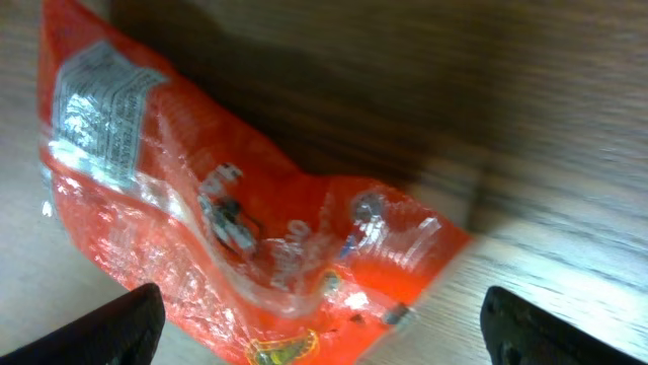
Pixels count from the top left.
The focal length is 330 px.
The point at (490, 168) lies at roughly 9.9 centimetres from the camera.
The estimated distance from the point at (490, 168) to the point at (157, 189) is 10.4 centimetres.
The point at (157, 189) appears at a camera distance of 10.6 centimetres.
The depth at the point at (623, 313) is 10.0 centimetres.
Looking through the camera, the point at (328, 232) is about 9.0 centimetres away.
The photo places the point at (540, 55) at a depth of 8.5 centimetres.
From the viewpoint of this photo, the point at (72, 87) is 10.3 centimetres away.
